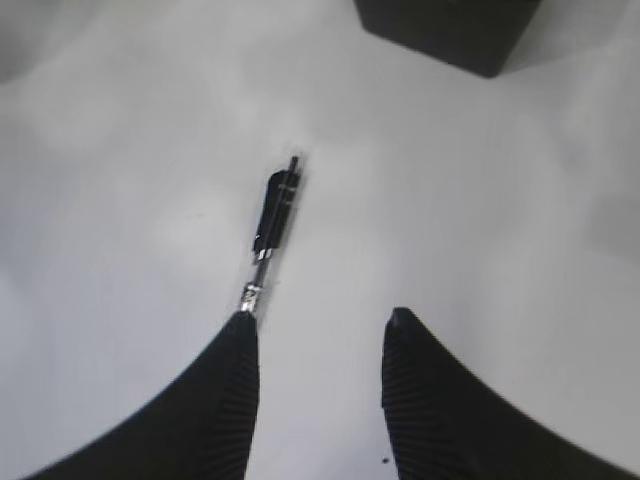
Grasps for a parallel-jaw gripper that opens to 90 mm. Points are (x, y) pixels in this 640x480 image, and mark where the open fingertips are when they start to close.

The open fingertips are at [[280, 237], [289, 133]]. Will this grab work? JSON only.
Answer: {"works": false, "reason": "finger_hits_object"}

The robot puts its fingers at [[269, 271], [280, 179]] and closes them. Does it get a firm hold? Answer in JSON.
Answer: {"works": false, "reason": "too_narrow"}

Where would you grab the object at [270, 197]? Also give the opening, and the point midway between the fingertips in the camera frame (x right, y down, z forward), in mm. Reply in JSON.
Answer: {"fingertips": [[242, 222], [304, 241]], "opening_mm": 37, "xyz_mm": [-27, 6, 270]}

